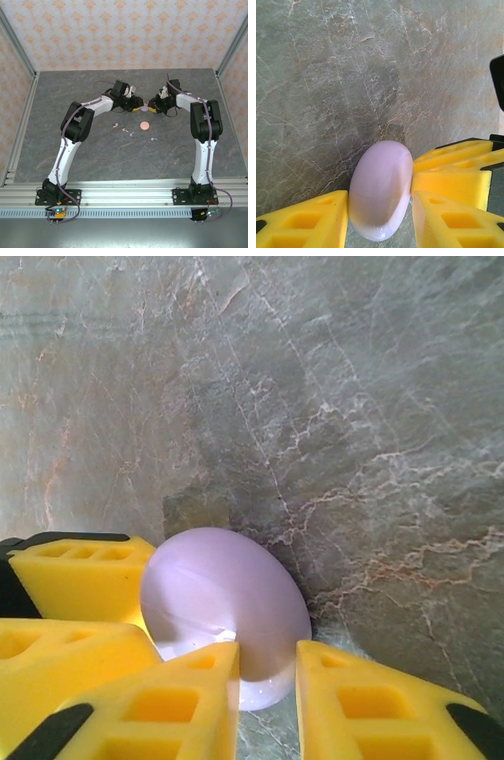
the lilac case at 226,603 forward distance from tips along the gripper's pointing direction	0.2 in
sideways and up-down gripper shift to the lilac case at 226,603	Left 0.4 in, up 0.5 in
